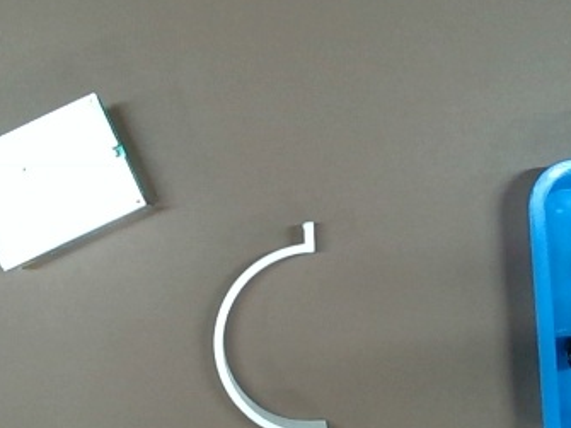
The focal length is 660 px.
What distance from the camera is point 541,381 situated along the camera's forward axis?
546 millimetres

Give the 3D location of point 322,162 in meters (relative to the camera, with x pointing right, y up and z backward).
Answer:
(0.031, 0.042, -0.574)

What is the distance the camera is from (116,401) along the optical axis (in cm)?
56.1

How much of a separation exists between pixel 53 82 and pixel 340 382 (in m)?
0.357

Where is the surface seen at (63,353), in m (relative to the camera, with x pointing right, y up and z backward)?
(-0.194, -0.122, -0.560)

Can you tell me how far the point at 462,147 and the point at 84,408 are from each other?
39.8cm

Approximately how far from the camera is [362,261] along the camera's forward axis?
1.881ft

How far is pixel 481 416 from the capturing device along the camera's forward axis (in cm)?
57.5

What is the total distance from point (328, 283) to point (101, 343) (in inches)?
8.04

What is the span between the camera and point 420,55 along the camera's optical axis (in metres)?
0.580

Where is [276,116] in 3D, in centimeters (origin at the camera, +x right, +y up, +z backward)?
(-0.8, 8.1, -57.3)

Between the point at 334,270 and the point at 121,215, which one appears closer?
the point at 121,215

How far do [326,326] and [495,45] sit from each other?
10.91 inches

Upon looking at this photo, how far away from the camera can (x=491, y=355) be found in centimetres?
57.7

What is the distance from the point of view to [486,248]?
57.9 centimetres

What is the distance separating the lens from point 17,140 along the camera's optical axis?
1.717 feet

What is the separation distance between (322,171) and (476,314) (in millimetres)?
182

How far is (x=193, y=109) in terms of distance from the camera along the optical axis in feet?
1.871

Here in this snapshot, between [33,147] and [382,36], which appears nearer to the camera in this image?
[33,147]

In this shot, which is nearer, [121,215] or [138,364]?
[121,215]

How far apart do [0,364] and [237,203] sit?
25.2 centimetres
